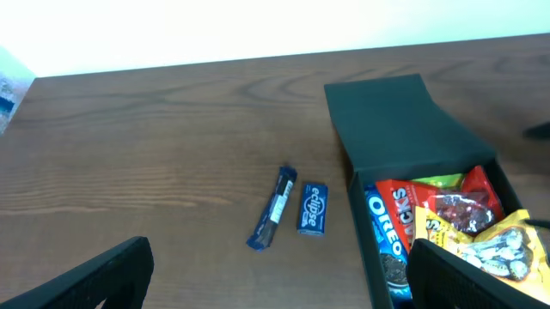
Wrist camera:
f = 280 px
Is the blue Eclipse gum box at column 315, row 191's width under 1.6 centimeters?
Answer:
Nope.
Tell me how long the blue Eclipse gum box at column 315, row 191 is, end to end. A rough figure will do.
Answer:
8 centimeters.
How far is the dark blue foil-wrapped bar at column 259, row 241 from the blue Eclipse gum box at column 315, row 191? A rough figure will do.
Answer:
12 centimeters.
